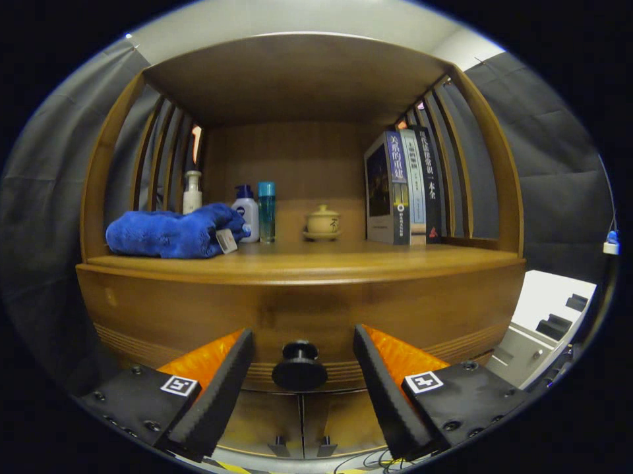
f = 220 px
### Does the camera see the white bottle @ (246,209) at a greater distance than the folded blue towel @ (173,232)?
Yes

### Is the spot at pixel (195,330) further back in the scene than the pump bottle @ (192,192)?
No

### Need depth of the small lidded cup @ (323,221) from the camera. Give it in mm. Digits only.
434

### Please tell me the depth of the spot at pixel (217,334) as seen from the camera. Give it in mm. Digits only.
155

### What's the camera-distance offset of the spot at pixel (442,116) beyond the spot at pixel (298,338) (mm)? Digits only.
132

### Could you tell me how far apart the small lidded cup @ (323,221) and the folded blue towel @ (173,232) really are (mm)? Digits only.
294

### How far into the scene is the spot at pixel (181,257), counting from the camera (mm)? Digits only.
198

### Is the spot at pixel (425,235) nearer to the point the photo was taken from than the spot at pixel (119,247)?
No

